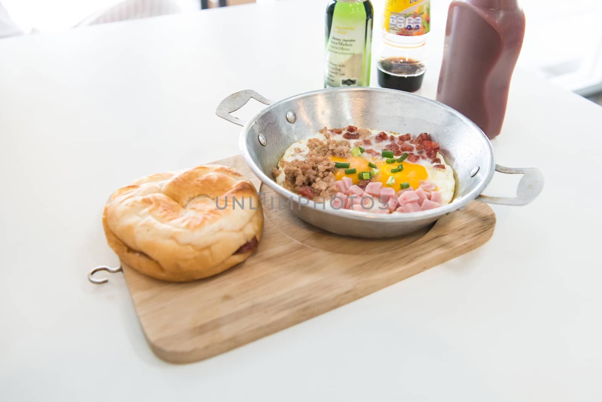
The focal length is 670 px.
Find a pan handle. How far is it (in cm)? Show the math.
Position in the image: (523, 189)
Opposite edges: (478, 200), (543, 176)
Apparent size = sqrt((543 - 478)^2 + (200 - 176)^2) = 69 px
Real size ≈ 4.4 cm
Depth = focal length * real size / apparent size = 670 * 4.4 / 69 = 42.7 cm
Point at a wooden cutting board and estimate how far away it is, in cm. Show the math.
Position in the image: (291, 279)
Opposite edges: (140, 323), (492, 218)
Apparent size = sqrt((492 - 140)^2 + (323 - 218)^2) = 367 px
Real size ≈ 22.5 cm
Depth = focal length * real size / apparent size = 670 * 22.5 / 367 = 41.1 cm
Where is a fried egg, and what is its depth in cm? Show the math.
Position in the image: (382, 165)
Opposite edges: (288, 149), (454, 180)
Apparent size = sqrt((454 - 288)^2 + (180 - 149)^2) = 169 px
Real size ≈ 12.4 cm
Depth = focal length * real size / apparent size = 670 * 12.4 / 169 = 49.2 cm
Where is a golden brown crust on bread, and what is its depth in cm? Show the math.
Position in the image: (184, 223)
Opposite edges: (105, 233), (261, 210)
Apparent size = sqrt((261 - 105)^2 + (233 - 210)^2) = 158 px
Real size ≈ 9.8 cm
Depth = focal length * real size / apparent size = 670 * 9.8 / 158 = 41.6 cm
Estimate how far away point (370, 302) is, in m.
0.415
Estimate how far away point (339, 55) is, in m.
0.574
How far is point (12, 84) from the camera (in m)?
0.645
